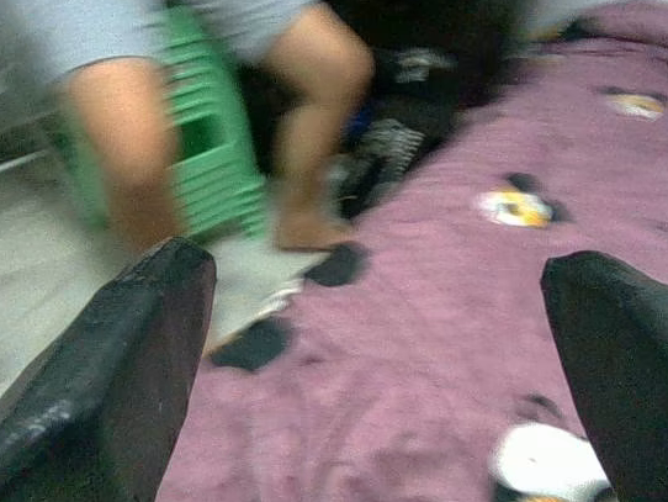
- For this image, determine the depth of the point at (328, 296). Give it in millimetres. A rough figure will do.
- The depth is 585 mm.
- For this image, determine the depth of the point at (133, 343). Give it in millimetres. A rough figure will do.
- The depth is 64 mm.
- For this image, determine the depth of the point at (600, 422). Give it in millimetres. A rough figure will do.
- The depth is 83 mm.
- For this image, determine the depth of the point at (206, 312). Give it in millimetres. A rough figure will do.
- The depth is 96 mm.
